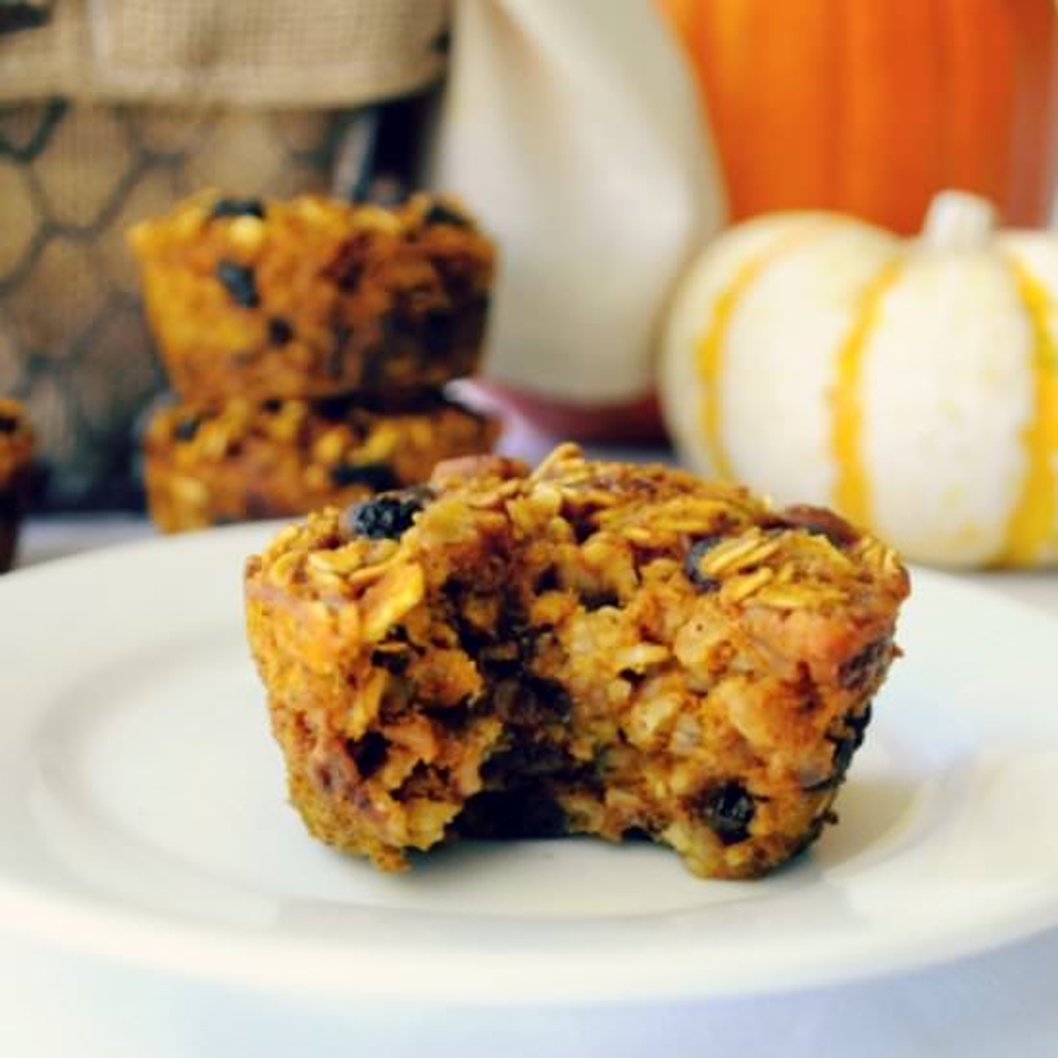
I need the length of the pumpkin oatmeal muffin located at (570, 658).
0.074 metres.
